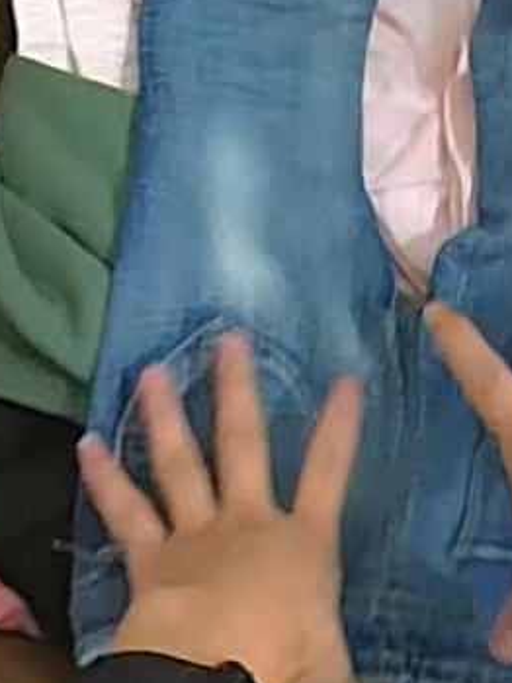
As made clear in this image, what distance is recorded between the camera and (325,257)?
1.825 feet

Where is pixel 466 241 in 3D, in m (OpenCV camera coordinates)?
(0.101, -0.048, 0.568)

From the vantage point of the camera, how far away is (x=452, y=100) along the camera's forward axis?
0.61 meters

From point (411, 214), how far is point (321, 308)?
0.302 feet

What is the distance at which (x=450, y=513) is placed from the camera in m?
0.52

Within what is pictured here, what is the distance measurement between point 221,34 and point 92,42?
2.40 inches

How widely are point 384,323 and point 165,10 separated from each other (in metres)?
0.18

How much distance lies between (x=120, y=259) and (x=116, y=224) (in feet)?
0.06

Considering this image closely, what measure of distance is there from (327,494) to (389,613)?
6.0 centimetres

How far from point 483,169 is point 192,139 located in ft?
0.49

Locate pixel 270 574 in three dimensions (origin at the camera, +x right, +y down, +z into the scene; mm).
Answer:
(5, 75, 388)

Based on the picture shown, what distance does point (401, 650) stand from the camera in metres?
0.47

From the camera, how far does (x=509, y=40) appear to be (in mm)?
587

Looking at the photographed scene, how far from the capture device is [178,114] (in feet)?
1.80

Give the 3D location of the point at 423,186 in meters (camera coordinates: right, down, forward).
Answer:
(0.085, -0.079, 0.605)

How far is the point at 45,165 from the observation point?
538 mm

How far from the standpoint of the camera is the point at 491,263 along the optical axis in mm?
557

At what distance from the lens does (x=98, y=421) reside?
510mm
